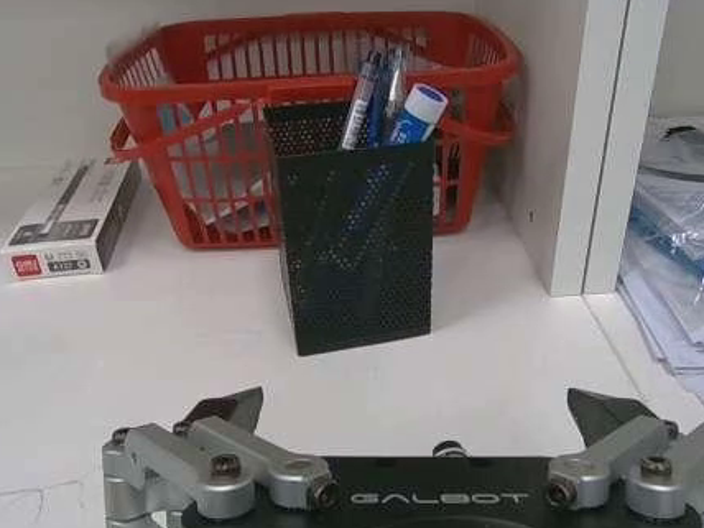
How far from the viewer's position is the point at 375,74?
33.0 centimetres

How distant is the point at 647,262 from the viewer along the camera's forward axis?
0.359 m

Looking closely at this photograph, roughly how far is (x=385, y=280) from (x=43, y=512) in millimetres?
175

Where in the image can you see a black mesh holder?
[361,249]

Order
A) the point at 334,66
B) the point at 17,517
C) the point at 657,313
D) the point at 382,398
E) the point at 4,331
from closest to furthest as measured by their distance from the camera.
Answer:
the point at 17,517 → the point at 382,398 → the point at 657,313 → the point at 4,331 → the point at 334,66

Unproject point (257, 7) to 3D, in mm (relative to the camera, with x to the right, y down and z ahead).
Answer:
(-73, -200, 501)

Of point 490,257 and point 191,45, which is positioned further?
point 191,45

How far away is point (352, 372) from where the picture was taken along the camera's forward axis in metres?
0.321

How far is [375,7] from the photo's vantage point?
50.4cm

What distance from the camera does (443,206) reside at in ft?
1.360

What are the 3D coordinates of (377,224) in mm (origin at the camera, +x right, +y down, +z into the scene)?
(12, -18, 301)

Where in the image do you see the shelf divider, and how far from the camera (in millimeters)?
(607, 68), 295 millimeters

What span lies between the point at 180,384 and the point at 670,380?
0.778ft

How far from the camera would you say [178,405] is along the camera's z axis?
30.8 cm

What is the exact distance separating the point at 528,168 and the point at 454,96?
6.5 cm

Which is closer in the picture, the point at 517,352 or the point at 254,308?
the point at 517,352

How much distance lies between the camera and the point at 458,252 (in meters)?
0.411

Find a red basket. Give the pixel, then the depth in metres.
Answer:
(311,88), 0.342 metres

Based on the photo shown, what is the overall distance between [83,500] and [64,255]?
18.4cm

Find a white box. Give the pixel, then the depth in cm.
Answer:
(71,214), 43.4 cm

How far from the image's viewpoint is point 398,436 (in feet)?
0.931
